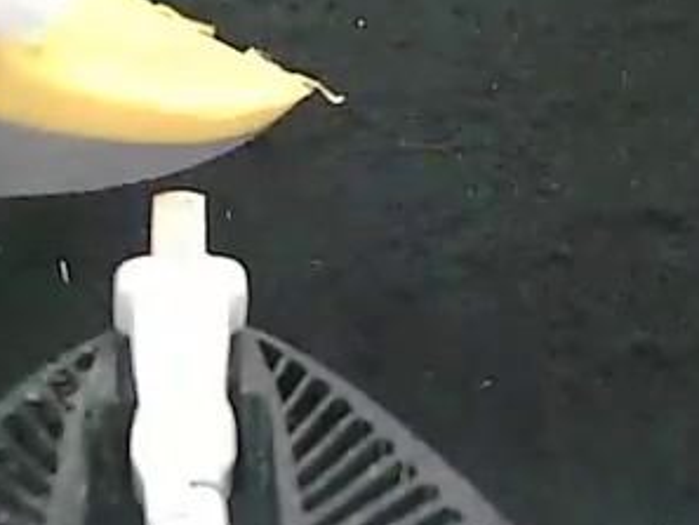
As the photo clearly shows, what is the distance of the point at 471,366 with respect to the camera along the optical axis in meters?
0.211

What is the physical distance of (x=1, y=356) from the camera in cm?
19.5

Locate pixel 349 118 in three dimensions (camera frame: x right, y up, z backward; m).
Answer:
(0.000, 0.030, -0.226)

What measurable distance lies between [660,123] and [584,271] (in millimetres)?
41

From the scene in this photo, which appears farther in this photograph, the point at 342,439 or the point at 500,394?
the point at 500,394

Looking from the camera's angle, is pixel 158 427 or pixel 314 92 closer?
pixel 158 427

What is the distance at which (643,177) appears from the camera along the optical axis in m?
0.234

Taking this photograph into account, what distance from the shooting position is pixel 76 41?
0.121 meters

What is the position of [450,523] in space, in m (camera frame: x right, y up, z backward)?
(0.009, -0.023, -0.097)

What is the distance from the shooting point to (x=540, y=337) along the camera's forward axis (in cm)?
21.6

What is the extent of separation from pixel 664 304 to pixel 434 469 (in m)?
0.132

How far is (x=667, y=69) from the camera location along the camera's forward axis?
0.245 meters

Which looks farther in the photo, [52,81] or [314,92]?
[314,92]

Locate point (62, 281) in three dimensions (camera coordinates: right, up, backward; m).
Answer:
(-0.055, -0.004, -0.202)

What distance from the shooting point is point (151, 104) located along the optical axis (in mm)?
129

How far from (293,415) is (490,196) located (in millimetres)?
119

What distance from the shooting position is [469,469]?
0.667ft

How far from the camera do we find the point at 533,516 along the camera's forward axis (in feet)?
0.663

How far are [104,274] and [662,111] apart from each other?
0.415 ft

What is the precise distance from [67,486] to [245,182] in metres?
0.122

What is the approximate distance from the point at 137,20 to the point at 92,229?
81 mm
